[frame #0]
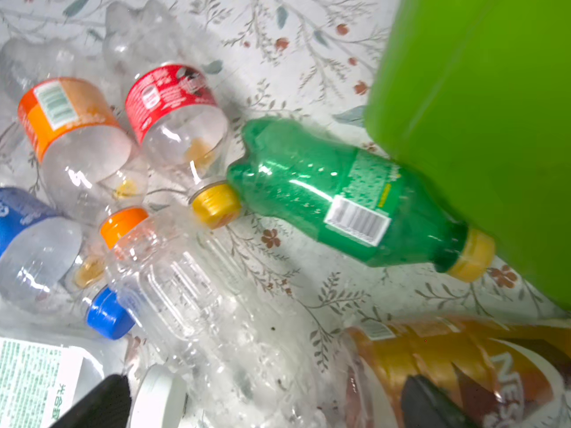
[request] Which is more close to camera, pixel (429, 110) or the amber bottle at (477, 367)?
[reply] The amber bottle at (477, 367).
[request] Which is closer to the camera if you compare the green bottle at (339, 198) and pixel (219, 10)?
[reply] The green bottle at (339, 198).
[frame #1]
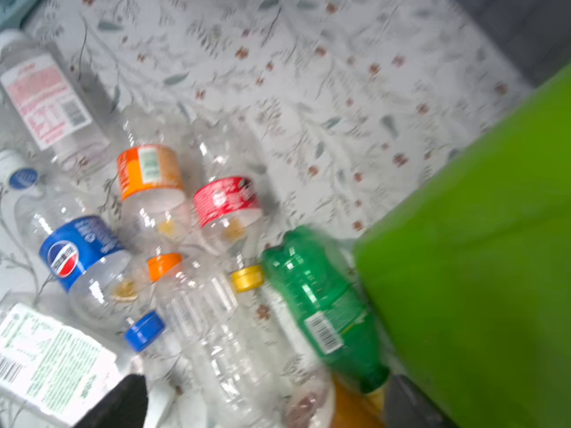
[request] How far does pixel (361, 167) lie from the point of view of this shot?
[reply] 36.1 centimetres.
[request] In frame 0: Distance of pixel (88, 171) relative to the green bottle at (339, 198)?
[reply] 16.1 centimetres.
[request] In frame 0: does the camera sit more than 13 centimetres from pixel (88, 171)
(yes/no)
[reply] Yes.
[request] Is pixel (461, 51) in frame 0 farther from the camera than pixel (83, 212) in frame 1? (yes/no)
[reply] No.
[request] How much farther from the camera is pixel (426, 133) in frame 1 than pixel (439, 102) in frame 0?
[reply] 22.9 centimetres.
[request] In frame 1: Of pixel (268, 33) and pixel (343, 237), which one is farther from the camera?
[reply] Pixel (268, 33).
